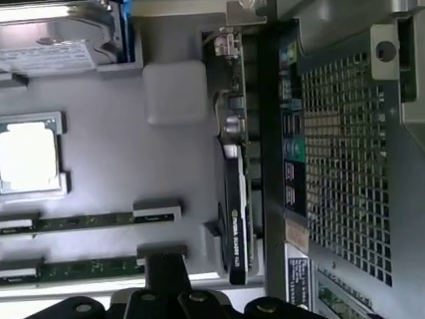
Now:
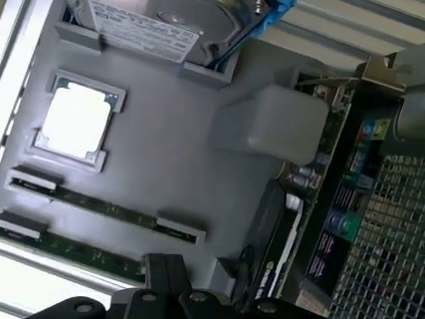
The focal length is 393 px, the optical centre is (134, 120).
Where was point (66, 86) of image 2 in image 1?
[6, 129]
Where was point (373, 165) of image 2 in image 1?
[297, 87]
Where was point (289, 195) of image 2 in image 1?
[226, 146]
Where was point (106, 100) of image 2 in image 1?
[46, 127]
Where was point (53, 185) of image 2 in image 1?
[29, 222]
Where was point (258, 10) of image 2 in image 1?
[109, 8]
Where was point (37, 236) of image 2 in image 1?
[34, 272]
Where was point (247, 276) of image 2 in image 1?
[224, 230]
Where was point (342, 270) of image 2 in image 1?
[306, 190]
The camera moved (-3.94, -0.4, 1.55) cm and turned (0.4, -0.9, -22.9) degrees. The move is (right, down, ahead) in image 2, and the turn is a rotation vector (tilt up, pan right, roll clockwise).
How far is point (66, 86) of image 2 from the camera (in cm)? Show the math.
In image 1: (6, 129)
Lens distortion: small
Without the rotation = (6, 129) rotated by (-0.4, 0.9, 22.9) degrees = (19, 83)
Parallax in x = 19 − 66 = -47 px
Pixels from centre = 19 − 134 = -115 px
Depth = (focal length × move right − pixels from centre × move ahead) / parallax = (393 × (-3.94) − (-115) × 1.55) / (-47) = (-1548.42 − (-178.25)) / (-47) = -1370.17 / (-47) = 29.2 cm
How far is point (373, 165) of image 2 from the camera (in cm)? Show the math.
In image 1: (297, 87)
Lens distortion: small
Without the rotation = (297, 87) rotated by (-0.4, 0.9, 22.9) degrees = (304, 157)
Parallax in x = 304 − 373 = -69 px
Pixels from centre = 304 − 134 = 170 px
Depth = (focal length × move right − pixels from centre × move ahead) / parallax = (393 × (-3.94) − 170 × 1.55) / (-69) = (-1548.42 − 263.5) / (-69) = -1811.92 / (-69) = 26.3 cm
